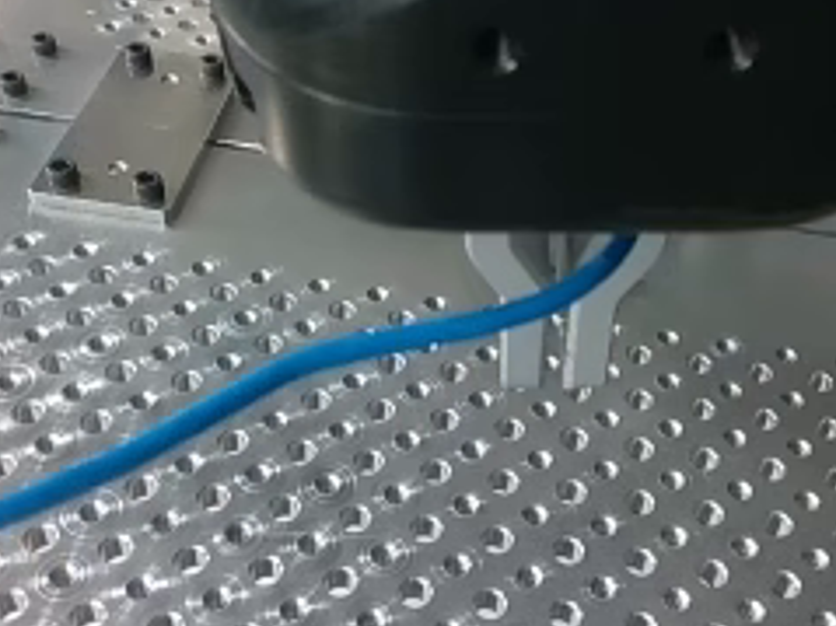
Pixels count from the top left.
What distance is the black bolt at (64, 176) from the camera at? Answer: 372 millimetres.
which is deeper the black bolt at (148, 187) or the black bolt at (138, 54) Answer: The black bolt at (138, 54).
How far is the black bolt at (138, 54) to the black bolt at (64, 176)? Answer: 81 millimetres.
